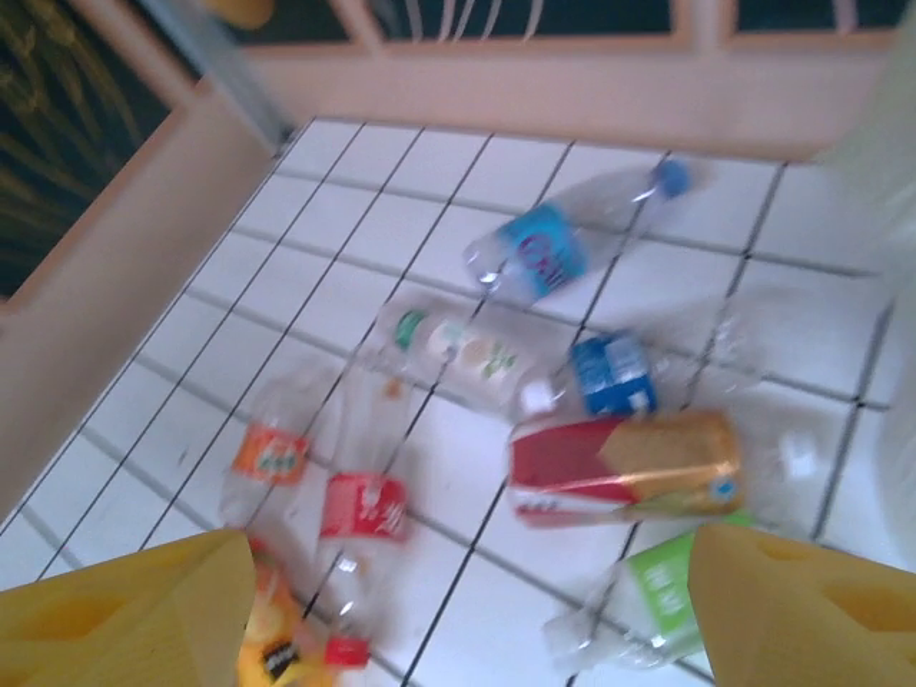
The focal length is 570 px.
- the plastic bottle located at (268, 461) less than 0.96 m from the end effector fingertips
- Yes
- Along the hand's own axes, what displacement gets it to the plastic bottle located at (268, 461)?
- 0.159 m to the left, 0.218 m down and 0.307 m forward
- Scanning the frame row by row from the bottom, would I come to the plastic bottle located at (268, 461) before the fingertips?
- No
